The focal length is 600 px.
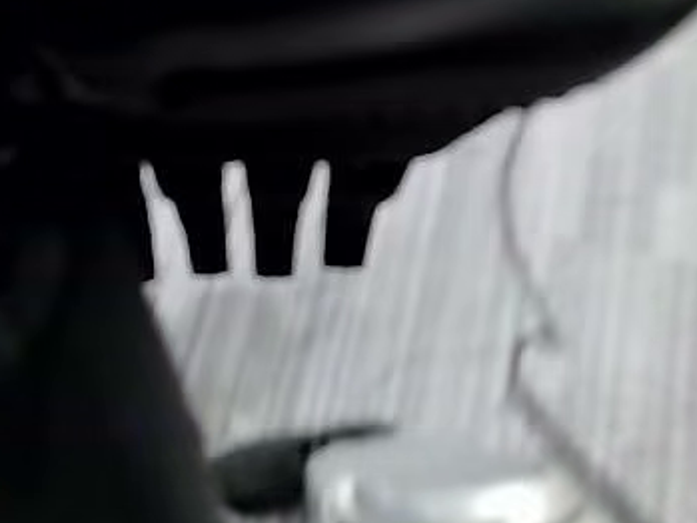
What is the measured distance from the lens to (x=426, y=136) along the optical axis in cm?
6.8

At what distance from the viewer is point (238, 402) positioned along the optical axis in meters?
0.611

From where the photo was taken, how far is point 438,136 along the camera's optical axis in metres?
0.068

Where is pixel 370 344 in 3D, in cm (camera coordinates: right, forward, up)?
(2.1, 63.7, -8.8)

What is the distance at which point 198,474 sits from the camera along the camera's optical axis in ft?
0.203

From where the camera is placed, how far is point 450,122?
6.4 centimetres

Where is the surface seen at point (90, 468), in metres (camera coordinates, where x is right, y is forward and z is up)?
(-0.022, 0.049, -0.018)

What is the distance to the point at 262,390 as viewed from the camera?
61.4cm

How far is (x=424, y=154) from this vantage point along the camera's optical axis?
74 mm

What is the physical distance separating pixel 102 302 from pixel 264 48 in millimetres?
24

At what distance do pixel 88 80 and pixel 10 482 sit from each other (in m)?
0.033

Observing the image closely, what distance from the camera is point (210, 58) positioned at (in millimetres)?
47

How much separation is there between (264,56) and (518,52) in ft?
0.072

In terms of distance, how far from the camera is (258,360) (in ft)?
2.056

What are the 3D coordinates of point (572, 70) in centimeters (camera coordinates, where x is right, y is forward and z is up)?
(2.0, 5.9, 1.7)

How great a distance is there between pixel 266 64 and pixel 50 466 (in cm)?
3.8
